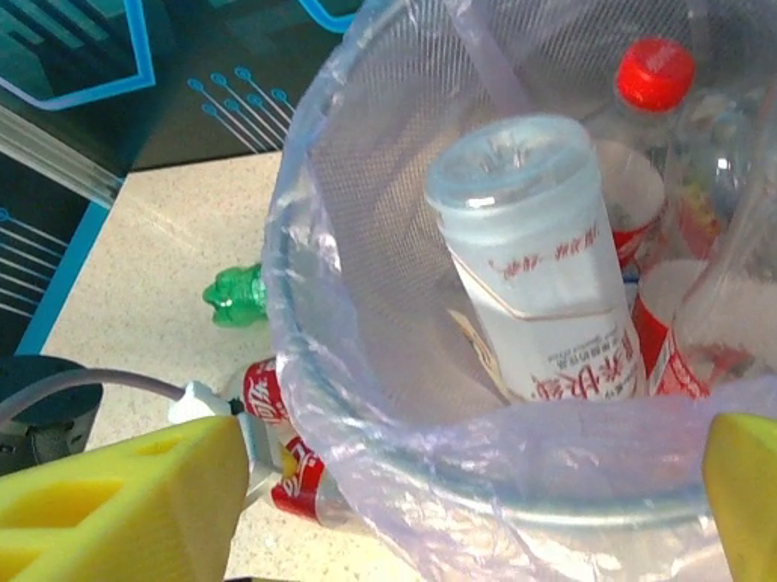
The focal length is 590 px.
(1) Looking at the front of a transparency of this image, is the green bottle at pixel (237, 294) on the right or left of the red cap at pixel (655, 76)?
A: right B: left
Solution: B
(2) Compared with the green bottle at pixel (237, 294), does the red cap at pixel (655, 76) have more room between it and the photo's top edge?
A: no B: yes
Solution: A
(3) Sweeping a sheet leftward across the whole view, which ends up covered last: the green bottle at pixel (237, 294) or the red cap at pixel (655, 76)?
A: the green bottle B: the red cap
Solution: A
(4) Sorting objects by depth in ascending order, with depth measured from the camera, which comes first, the green bottle at pixel (237, 294) or the red cap at pixel (655, 76)?
A: the green bottle B: the red cap
Solution: B
(5) Is `depth(the red cap at pixel (655, 76)) - depth(the green bottle at pixel (237, 294))` positive or negative?
A: positive B: negative
Solution: B
(6) If one sentence says the round grey lilac-bagged bin at pixel (509, 15) is not left of centre and another says the round grey lilac-bagged bin at pixel (509, 15) is not right of centre, which sentence is wrong, the first or the second?
A: the first B: the second
Solution: B
